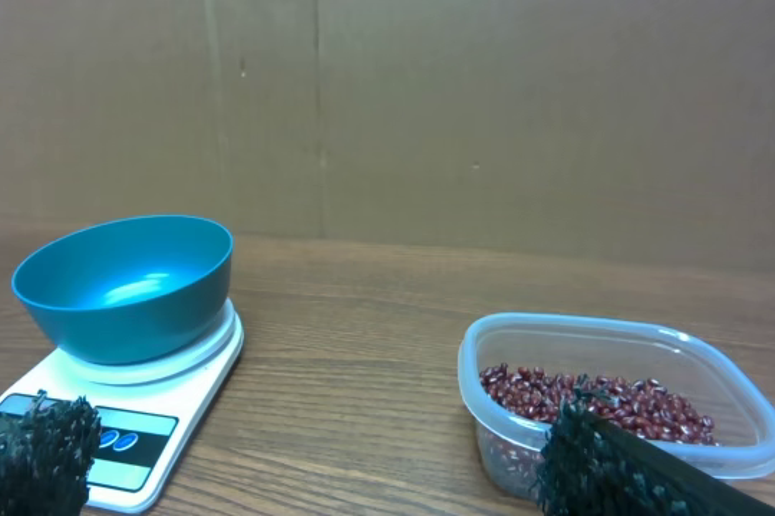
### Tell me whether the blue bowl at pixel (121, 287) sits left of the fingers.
Yes.

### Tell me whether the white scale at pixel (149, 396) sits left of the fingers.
Yes.

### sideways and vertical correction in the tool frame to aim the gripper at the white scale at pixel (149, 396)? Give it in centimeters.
13.0 cm left, then 16.3 cm down.

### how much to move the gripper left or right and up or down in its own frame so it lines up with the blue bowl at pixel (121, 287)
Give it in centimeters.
19.6 cm left, then 13.9 cm down.

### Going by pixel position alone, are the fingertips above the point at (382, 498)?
Yes.

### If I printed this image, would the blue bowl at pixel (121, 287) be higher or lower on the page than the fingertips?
Higher.

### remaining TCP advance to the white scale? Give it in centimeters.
19.3 cm.

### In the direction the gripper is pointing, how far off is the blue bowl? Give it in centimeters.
31.5 cm.

